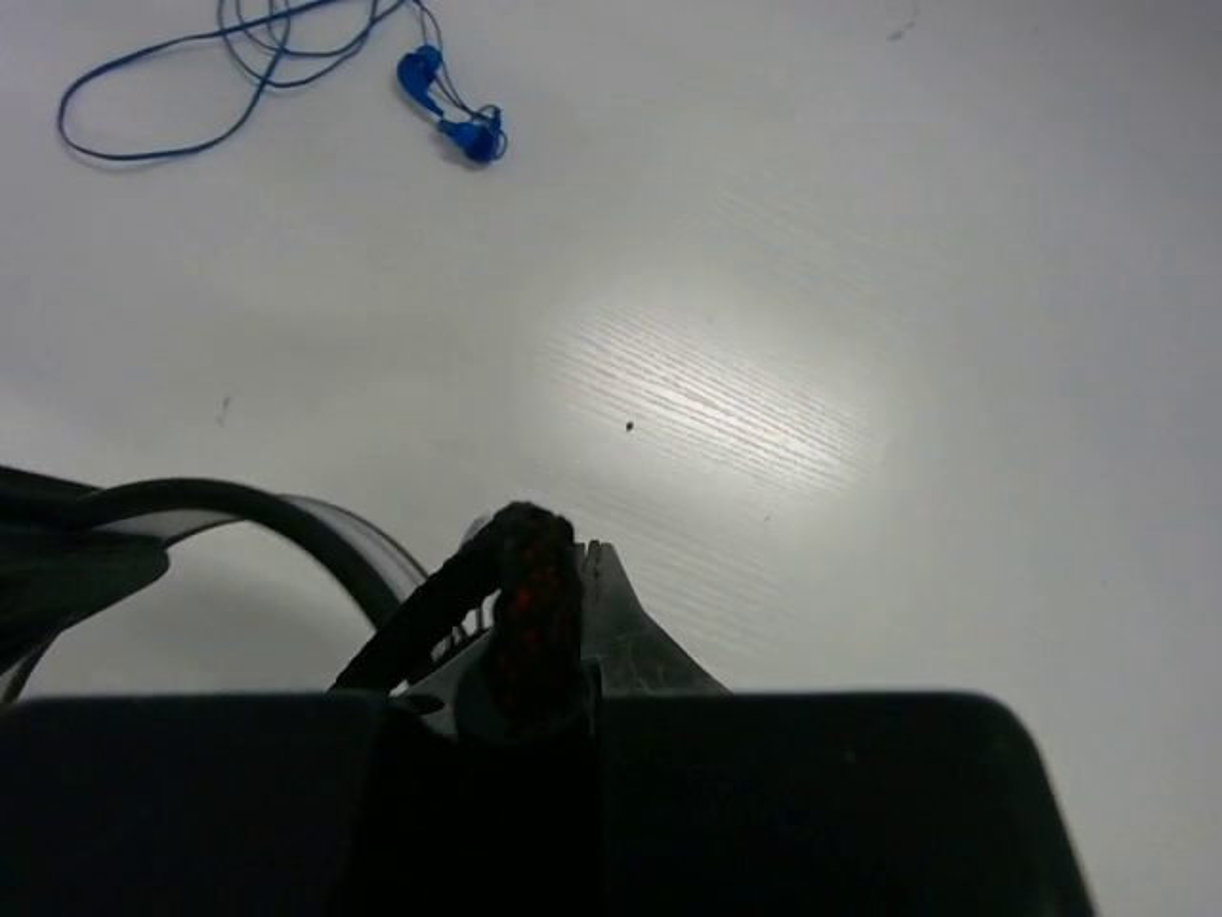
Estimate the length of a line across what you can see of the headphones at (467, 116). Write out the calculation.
Real span ≈ 5.9 cm
Endpoints: (406, 55), (503, 153)
Span in pixels = √((503 - 406)² + (153 - 55)²) = 138 px
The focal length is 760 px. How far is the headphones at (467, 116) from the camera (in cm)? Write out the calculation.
Depth = focal length · real span / span in pixels = 760 · 5.9 / 138 = 32.5 cm
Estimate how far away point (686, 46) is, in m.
0.37
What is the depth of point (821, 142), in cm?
38.3
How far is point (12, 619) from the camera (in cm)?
16.4
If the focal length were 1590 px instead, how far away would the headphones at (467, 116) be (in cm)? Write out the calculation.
Depth = focal length · real span / span in pixels = 1590 · 5.9 / 138 = 68.0 cm
